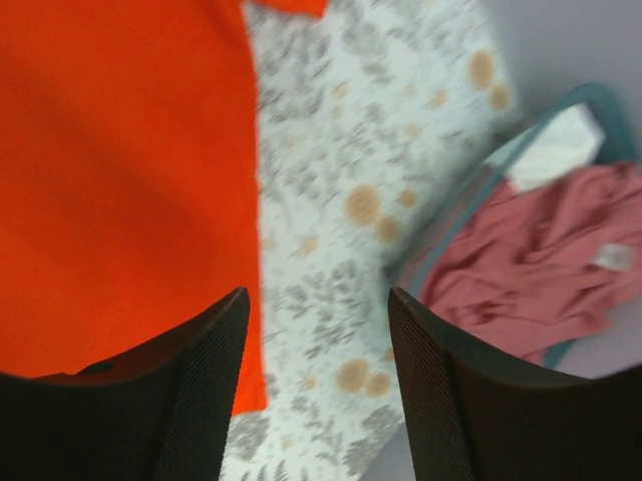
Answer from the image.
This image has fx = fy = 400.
* **the pink shirt located at (522,266) ahead of fingertips along the gripper's pointing direction:** 15.6 centimetres
* **lateral correction for the pink shirt located at (522,266):** right
